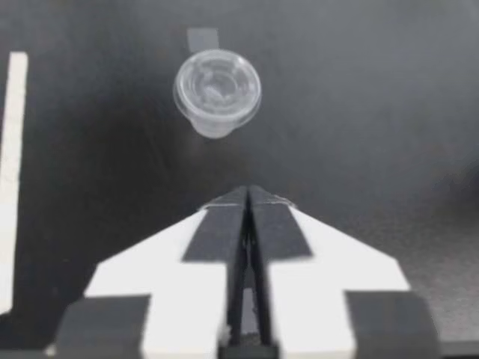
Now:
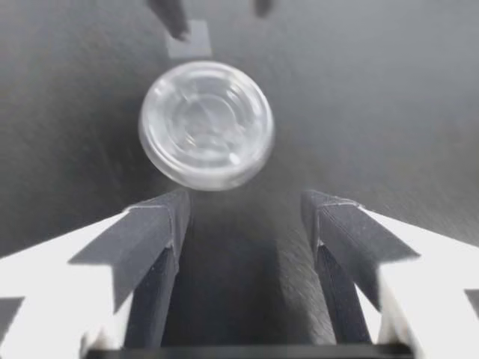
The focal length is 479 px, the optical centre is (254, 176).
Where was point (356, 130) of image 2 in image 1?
[323, 102]
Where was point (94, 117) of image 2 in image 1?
[139, 88]
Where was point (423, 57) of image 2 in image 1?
[371, 53]
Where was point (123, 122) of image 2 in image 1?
[159, 92]
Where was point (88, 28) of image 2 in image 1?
[134, 29]
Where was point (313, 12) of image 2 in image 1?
[293, 20]
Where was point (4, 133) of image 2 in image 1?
[77, 97]
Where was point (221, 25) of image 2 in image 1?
[227, 28]
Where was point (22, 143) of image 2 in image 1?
[90, 105]
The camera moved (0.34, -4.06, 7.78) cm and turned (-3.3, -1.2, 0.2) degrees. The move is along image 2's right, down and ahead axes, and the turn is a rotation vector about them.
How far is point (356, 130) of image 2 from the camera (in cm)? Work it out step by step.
Match in image 1: (323, 102)
Lens distortion: small
Without the rotation = (323, 102) rotated by (3.3, 1.2, -0.2) degrees = (334, 73)
Disparity in y = 73 - 130 = -57 px
Pixels from centre = 73 - 176 = -103 px
Depth = (focal length * move down - pixels from centre * move ahead) / disparity = (479 * (-4.06) - (-103) * 7.78) / (-57) = (-1944.74 - (-801.34)) / (-57) = -1143.4 / (-57) = 20.1 cm
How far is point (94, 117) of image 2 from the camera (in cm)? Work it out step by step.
Match in image 1: (139, 88)
Lens distortion: small
Without the rotation = (139, 88) rotated by (3.3, 1.2, -0.2) degrees = (148, 60)
Disparity in y = 60 - 117 = -57 px
Pixels from centre = 60 - 176 = -116 px
Depth = (focal length * move down - pixels from centre * move ahead) / disparity = (479 * (-4.06) - (-116) * 7.78) / (-57) = (-1944.74 - (-902.48)) / (-57) = -1042.26 / (-57) = 18.3 cm
